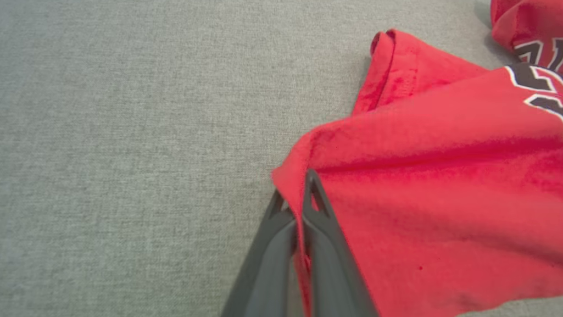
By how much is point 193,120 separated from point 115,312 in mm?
95

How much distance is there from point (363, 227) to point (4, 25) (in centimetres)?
26.1

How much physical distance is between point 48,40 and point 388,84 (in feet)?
0.699

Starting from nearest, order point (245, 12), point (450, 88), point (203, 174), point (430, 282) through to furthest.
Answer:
point (430, 282) → point (203, 174) → point (450, 88) → point (245, 12)

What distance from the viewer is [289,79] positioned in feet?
0.564

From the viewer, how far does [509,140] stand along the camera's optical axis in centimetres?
13.2

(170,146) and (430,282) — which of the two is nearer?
(430,282)

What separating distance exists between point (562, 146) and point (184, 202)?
20.3 centimetres

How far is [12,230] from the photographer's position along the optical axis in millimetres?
113

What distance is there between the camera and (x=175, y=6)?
0.201m

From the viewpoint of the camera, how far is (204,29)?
7.45 inches

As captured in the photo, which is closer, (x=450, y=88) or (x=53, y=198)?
(x=53, y=198)

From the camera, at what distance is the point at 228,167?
0.137 metres

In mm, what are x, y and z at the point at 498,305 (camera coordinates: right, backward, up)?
(100, -116, -68)

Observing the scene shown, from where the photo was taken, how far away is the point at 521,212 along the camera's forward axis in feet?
0.382

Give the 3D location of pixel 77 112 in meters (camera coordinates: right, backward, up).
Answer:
(-0.109, -0.144, 0.025)

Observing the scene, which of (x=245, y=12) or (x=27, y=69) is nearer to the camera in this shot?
(x=27, y=69)

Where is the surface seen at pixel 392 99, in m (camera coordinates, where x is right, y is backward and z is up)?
(0.061, -0.147, 0.033)

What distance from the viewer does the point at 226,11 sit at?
203 millimetres

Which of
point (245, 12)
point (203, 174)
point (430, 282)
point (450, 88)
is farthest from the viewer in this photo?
point (245, 12)

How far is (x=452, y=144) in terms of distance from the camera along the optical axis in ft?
0.413

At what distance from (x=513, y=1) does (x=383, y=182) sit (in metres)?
0.223
